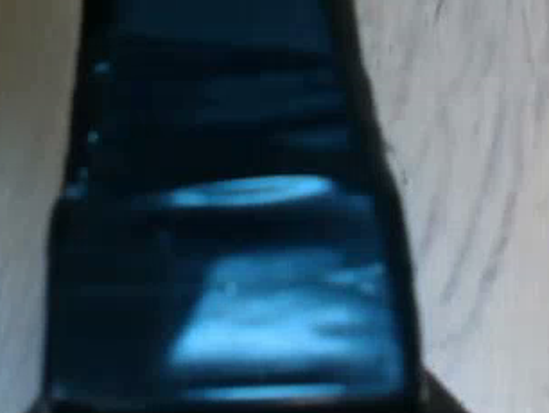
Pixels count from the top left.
[request] Compare the surface at [24, 209] with the surface at [336, 158]: which one is closer to the camera?
[reply] the surface at [336, 158]
[request] The surface at [165, 216] and the surface at [417, 171]: which of them is farther from the lens?
[reply] the surface at [417, 171]
[request] Is the surface at [496, 225] farther from the camera than the surface at [162, 412], or is it the other way around?
[reply] the surface at [496, 225]
[request] Is the surface at [422, 189] more than 10 centimeters from where the picture was taken? True or false?
[reply] true
[request] If I drew a straight line from the surface at [165, 216] to the surface at [496, 225], how long would it be, in centimetres? Round it.
[reply] roughly 18 centimeters
